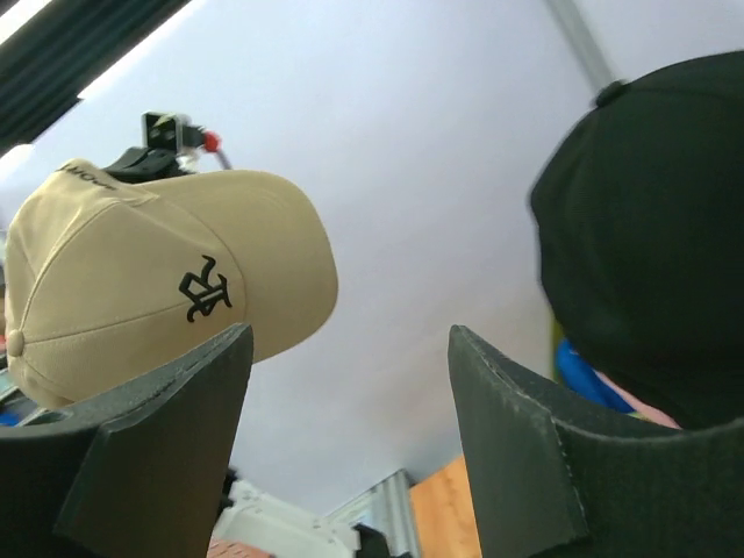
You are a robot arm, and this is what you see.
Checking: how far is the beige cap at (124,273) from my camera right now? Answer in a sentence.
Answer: The depth is 0.310 metres.
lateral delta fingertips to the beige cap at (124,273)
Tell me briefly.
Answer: 0.161 metres to the left, roughly.
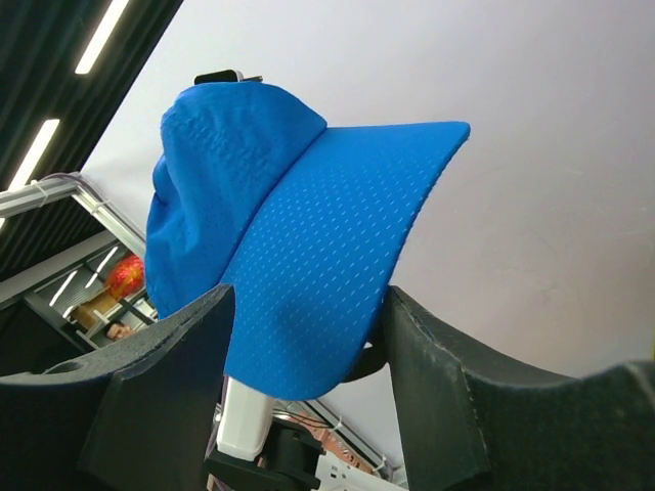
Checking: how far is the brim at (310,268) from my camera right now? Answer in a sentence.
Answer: The depth is 0.159 metres.
